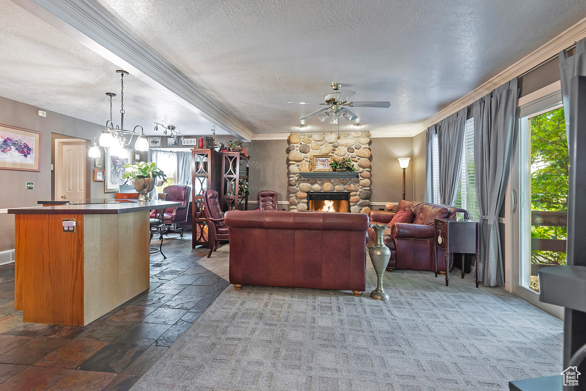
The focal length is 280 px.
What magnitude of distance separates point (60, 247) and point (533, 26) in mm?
4436

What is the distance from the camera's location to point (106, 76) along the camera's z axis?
3.53 m

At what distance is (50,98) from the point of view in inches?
171

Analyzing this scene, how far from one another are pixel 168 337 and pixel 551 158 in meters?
3.85

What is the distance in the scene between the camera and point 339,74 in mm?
3455

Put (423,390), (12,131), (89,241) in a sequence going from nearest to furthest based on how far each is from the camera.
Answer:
(423,390) < (89,241) < (12,131)

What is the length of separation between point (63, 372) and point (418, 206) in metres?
4.93

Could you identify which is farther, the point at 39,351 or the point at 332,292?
the point at 332,292

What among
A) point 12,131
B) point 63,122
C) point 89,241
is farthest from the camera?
point 63,122

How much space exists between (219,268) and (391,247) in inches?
99.1

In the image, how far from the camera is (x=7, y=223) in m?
4.36

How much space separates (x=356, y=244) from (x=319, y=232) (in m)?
0.41

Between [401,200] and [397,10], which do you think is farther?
[401,200]

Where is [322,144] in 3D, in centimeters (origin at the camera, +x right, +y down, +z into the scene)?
(74, -128, 702)

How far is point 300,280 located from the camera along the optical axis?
3084 mm

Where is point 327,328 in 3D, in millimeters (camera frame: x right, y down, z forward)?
(282, 1099, 2305)

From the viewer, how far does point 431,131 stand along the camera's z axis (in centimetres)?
548

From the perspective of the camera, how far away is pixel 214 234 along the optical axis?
15.9 feet

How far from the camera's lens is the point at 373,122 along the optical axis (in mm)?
5902

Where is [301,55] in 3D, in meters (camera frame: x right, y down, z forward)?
(0.10, -1.50, 3.00)

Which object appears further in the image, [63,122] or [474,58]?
[63,122]

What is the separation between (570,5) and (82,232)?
4261 millimetres

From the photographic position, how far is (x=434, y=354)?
193cm
